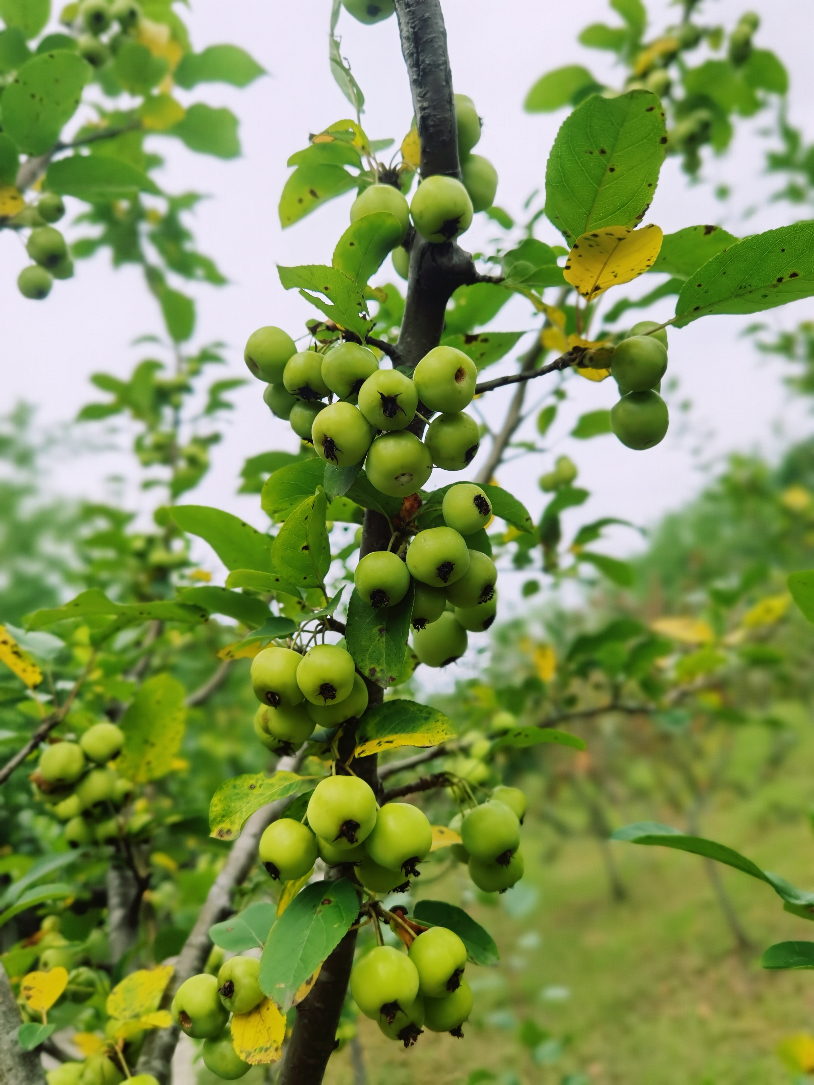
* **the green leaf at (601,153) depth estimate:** 312mm
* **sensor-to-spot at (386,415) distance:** 315mm
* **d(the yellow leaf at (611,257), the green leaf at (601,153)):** 37mm
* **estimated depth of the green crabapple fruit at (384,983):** 307mm
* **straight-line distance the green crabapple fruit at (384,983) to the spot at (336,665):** 113mm
